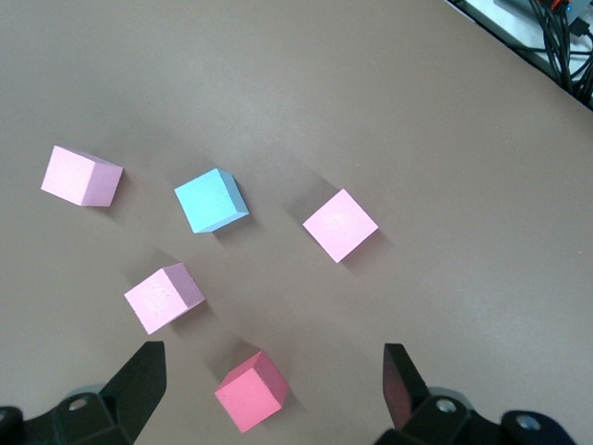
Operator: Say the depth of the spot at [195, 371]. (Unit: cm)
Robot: Depth: 51.3 centimetres.
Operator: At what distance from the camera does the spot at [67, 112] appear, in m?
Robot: About 0.534 metres from the camera.
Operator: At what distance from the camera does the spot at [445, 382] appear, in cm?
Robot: Roughly 47.0 centimetres.
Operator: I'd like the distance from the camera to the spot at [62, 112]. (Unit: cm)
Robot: About 53.5 centimetres.
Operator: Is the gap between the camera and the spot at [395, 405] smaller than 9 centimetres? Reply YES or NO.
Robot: NO
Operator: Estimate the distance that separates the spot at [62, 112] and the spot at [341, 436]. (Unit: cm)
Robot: It comes to 60.0 centimetres.
